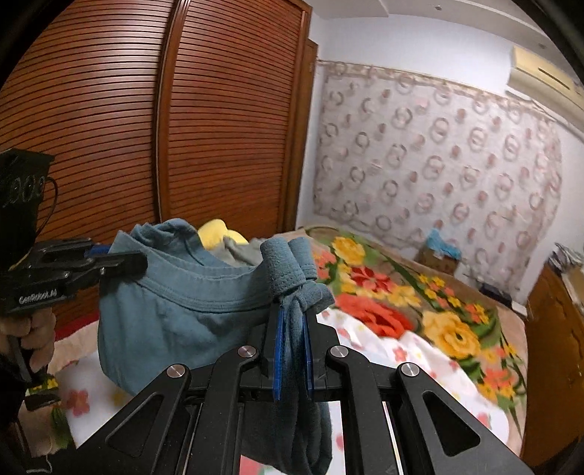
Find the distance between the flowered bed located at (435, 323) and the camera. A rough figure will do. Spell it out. eighty-one centimetres
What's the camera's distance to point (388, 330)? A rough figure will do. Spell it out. seventy-five centimetres
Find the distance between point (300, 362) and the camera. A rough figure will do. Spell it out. nine centimetres
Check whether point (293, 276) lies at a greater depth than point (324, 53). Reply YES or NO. NO
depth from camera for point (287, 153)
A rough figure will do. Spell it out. one hundred twenty-three centimetres
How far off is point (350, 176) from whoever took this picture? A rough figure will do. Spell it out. two hundred one centimetres
